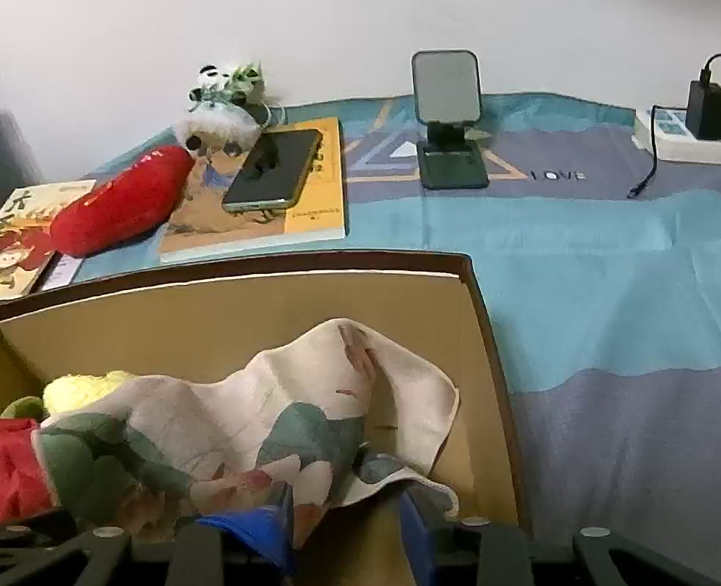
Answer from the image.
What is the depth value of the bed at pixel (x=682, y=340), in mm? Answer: 352 mm.
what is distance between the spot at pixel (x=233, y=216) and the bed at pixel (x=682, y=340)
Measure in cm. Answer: 40.5 cm.
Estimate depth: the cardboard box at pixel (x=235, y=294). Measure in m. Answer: 0.306 m.
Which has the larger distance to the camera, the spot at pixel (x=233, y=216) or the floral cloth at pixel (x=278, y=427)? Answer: The spot at pixel (x=233, y=216).
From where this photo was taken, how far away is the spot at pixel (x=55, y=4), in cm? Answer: 53.1 cm.
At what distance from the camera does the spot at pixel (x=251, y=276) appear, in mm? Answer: 301 mm.
